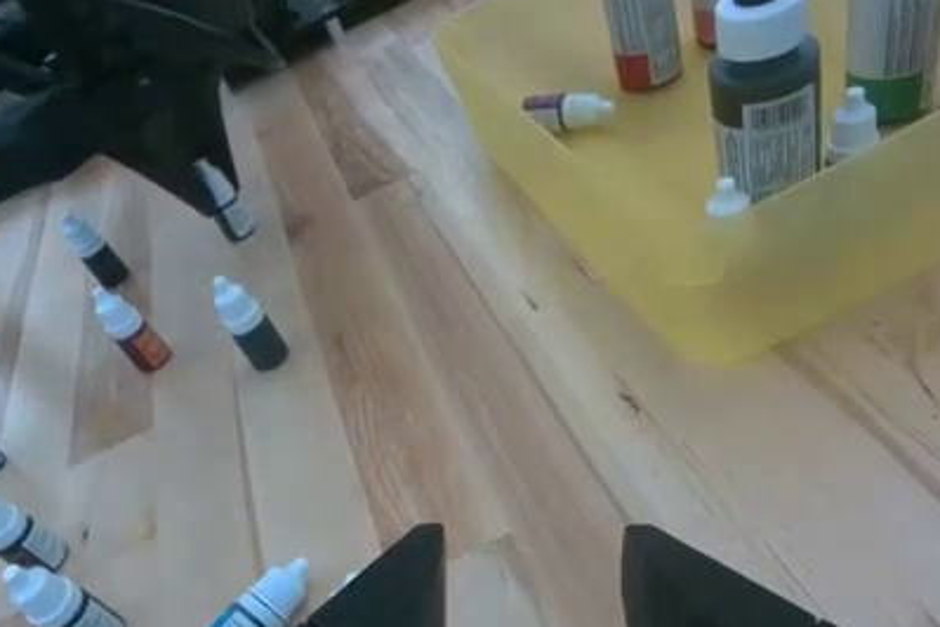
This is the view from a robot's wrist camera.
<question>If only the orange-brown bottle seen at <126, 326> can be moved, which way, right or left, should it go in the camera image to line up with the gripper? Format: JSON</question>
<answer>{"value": "right"}</answer>
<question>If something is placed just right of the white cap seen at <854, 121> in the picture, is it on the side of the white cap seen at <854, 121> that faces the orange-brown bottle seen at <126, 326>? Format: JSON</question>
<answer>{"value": "no"}</answer>
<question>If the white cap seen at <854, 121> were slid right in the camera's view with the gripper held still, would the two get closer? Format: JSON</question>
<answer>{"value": "no"}</answer>
